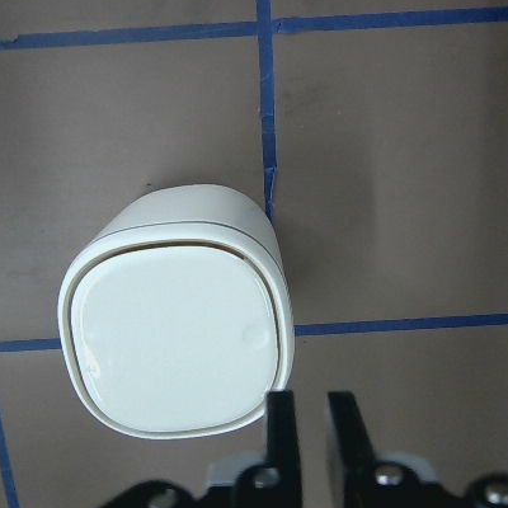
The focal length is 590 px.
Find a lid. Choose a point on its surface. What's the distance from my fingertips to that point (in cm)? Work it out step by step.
Where the fingertips would meet: at (310, 432), depth ~ 16.0 cm
Lid: at (177, 354), depth ~ 32.2 cm
Forward = object depth - fingertip depth = 32.2 - 16.0 = 16.2 cm
Right of the fingertips ~ -6.2 cm
Down from the fingertips ~ 1.9 cm
Distance = sqrt(forward**2 + right**2 + down**2) = sqrt(16.2**2 + (-6.2)**2 + 1.9**2) = 17.4 cm
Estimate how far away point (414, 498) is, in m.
0.11
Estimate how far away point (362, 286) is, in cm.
46.4
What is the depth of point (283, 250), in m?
0.45
